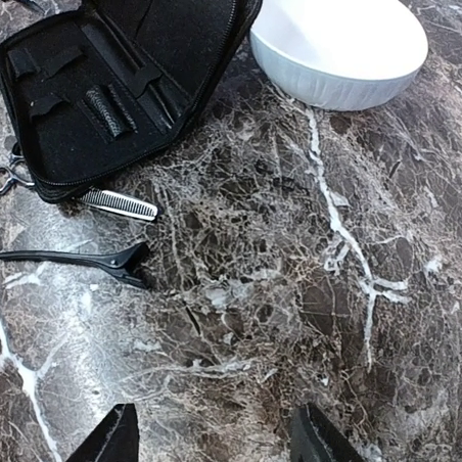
* **L/R offset from the fingertips to the toothed silver blade:** Left by 6.7 cm
* **left or right from the fingertips to the slim black clip near x=119, y=264:** Left
* **the black case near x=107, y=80 horizontal offset from tool tip:** Left by 8.4 cm
* **the white bowl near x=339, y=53 left or right of hand:** Right
